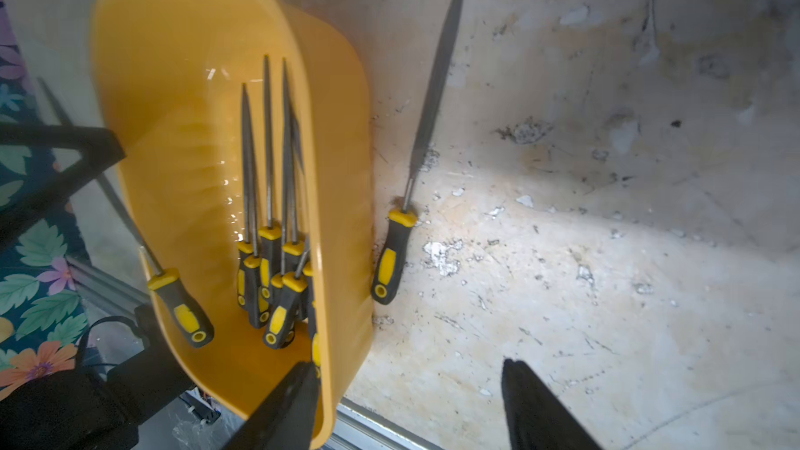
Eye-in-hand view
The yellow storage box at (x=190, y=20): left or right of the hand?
I'd say left.

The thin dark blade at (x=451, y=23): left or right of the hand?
I'd say right.

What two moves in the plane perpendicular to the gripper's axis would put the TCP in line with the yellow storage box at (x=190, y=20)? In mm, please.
Shift 126mm left and 102mm up.

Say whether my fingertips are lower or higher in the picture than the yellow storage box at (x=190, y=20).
The fingertips are lower in the picture.

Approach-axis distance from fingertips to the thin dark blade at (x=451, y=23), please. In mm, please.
Close to 105mm.

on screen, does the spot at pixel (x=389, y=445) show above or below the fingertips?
In the camera image, the spot at pixel (x=389, y=445) is below the fingertips.

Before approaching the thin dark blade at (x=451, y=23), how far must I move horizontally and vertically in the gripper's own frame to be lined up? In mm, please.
It's 21mm right and 98mm up.

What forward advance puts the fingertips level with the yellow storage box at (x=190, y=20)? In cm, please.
13.9cm along the approach axis.

